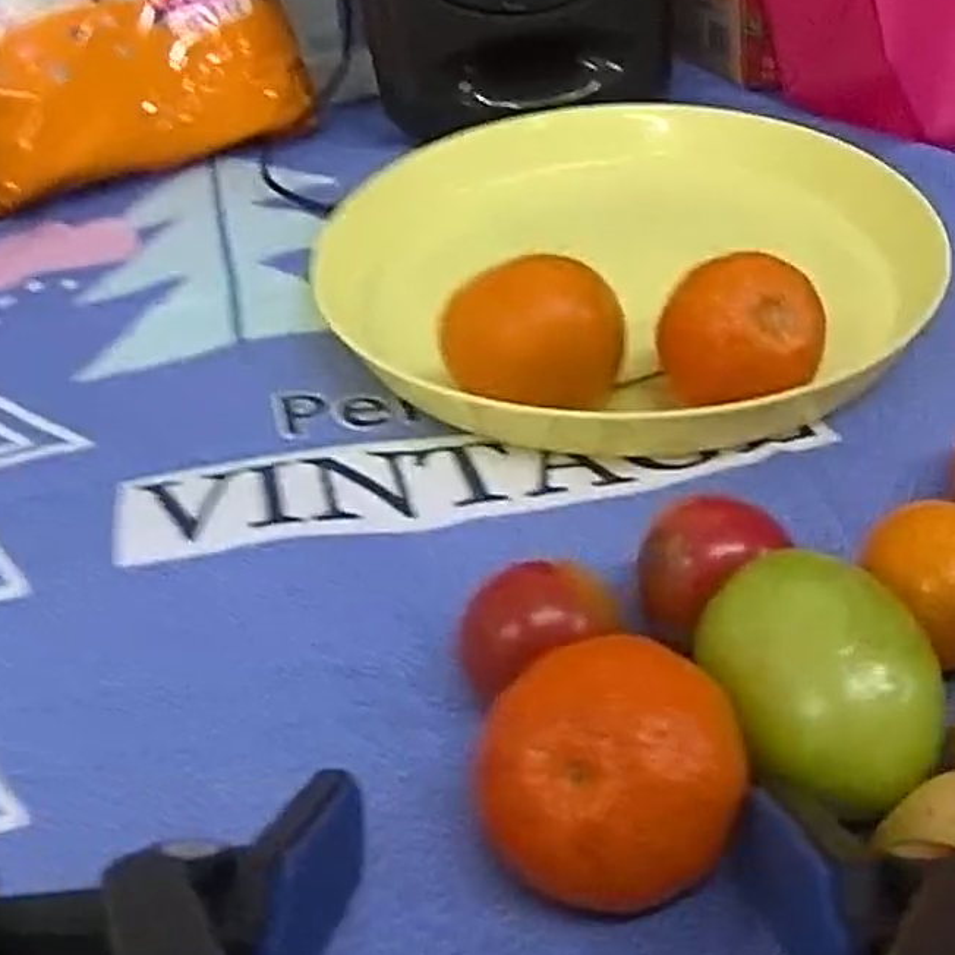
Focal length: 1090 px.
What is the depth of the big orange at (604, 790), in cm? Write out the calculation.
True span ≈ 4.3 cm
Edges: (566, 908), (655, 640)
Apparent span = √((655 - 566)² + (908 - 640)²) = 282 px
Depth = focal length × true span / apparent span = 1090 × 4.3 / 282 = 16.6 cm
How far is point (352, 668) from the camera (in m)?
0.20
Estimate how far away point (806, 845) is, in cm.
11.9
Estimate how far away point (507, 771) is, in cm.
15.7
